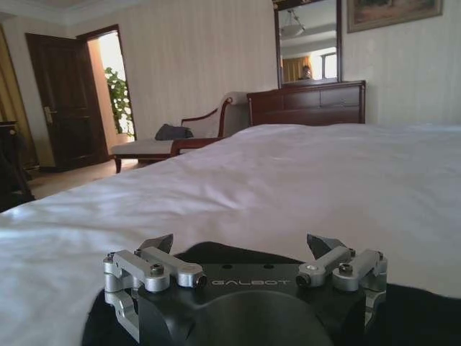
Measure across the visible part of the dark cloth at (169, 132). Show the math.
Actual size ~ 44.7 cm
Endpoints: (157, 132), (191, 132)
Size in pixels = 191 - 157 = 34 px
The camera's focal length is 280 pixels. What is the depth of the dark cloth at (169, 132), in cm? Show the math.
Distance = focal length * actual size / size in pixels = 280 * 44.7 / 34 = 368.1 cm
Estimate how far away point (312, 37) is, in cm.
300.4
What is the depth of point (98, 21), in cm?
422.3
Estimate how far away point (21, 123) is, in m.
4.096
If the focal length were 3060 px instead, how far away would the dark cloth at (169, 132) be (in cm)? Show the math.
Distance = focal length * actual size / size in pixels = 3060 * 44.7 / 34 = 4023.0 cm
